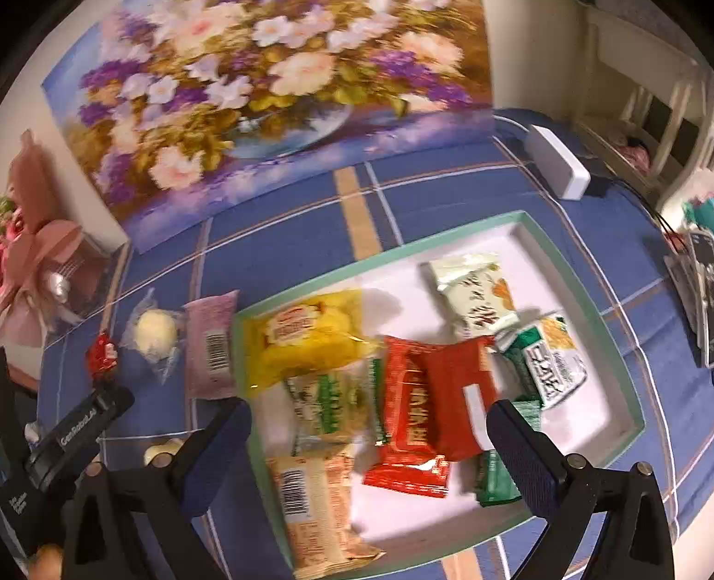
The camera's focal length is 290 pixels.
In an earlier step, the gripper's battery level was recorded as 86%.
Which one is more distant from the lens: the green-rimmed white tray located at (454,232) or the point at (226,261)?
=> The point at (226,261).
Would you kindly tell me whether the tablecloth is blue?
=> Yes, the tablecloth is mainly blue.
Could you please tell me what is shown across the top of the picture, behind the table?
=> It is a colourful picture of flowers in a vase.
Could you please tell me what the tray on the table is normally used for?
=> It is normally used for holding or carrying items such as food and snacks.
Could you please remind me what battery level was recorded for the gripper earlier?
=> 86%
Please report the distance between the lens and the flower painting located at (269,98).
=> Approximately 270 mm.
